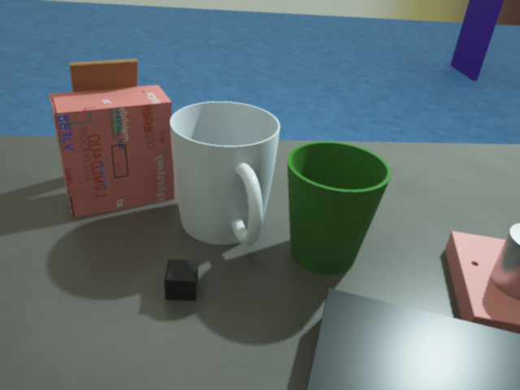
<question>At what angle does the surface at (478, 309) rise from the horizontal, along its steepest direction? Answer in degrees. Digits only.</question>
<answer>1</answer>
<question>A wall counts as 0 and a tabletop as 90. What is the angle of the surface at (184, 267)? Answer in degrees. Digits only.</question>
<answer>90</answer>
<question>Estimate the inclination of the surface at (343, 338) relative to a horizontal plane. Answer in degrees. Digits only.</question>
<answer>0</answer>
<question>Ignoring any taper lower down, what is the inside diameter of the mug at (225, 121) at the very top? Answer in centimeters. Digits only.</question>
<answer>8.7</answer>
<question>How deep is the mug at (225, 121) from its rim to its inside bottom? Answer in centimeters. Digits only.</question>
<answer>9.5</answer>
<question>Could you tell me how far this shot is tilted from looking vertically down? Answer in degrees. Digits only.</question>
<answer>58</answer>
